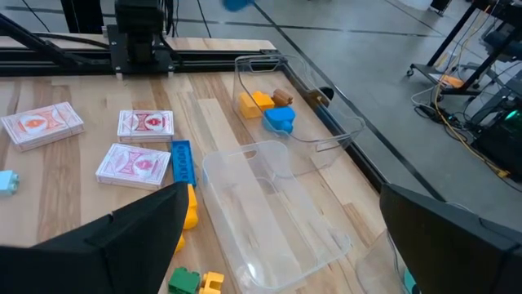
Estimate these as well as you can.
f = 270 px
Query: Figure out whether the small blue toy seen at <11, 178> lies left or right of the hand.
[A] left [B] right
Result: A
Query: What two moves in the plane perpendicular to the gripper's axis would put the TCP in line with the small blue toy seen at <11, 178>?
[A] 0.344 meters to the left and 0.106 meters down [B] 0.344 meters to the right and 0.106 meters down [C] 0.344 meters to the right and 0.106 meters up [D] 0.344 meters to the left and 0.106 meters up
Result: A
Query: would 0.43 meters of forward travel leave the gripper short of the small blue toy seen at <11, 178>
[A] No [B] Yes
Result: A
